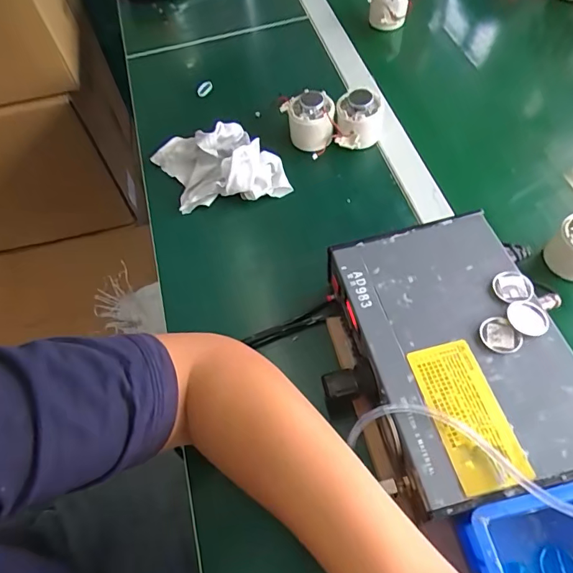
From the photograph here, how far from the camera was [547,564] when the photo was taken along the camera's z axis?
12.56 inches

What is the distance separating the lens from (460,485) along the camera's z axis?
301mm

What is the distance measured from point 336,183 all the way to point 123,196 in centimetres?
64.2

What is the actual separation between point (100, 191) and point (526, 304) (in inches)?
34.53

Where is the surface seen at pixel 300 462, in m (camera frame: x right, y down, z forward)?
(0.009, 0.110, 0.274)

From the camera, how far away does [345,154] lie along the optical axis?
0.541 meters

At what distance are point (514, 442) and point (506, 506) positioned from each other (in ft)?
0.142

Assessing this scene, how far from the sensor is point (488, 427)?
319 millimetres

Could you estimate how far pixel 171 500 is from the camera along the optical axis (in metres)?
0.490

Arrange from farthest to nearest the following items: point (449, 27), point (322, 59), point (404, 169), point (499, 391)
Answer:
point (449, 27) → point (322, 59) → point (404, 169) → point (499, 391)

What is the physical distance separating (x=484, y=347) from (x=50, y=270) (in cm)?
100.8

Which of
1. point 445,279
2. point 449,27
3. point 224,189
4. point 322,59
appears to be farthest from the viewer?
point 449,27

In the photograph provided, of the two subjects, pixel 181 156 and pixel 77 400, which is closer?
pixel 77 400

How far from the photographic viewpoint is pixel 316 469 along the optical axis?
0.270 metres

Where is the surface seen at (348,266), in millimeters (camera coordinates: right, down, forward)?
(56, -18, 402)

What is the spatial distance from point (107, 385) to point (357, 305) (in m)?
0.209

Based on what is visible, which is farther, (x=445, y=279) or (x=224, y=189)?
(x=224, y=189)

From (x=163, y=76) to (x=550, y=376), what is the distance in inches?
30.30

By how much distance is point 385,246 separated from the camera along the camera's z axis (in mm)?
413

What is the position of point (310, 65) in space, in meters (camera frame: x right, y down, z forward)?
(0.046, -0.422, 0.846)

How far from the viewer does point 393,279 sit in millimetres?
392

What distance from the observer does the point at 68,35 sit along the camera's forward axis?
104.2 cm

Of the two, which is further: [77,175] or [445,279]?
[77,175]
